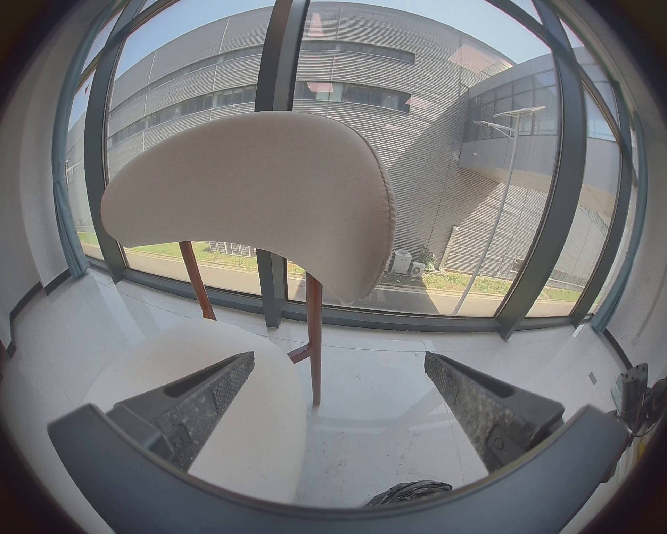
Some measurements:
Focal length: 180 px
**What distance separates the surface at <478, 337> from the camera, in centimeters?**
91.7 centimeters

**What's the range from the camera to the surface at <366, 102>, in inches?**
19.5 inches

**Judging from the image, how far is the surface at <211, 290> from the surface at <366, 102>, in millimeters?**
1236 millimeters

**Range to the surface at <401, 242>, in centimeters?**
75.1 centimeters

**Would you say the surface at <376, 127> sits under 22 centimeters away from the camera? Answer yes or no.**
no

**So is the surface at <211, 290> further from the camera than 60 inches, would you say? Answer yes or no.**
no

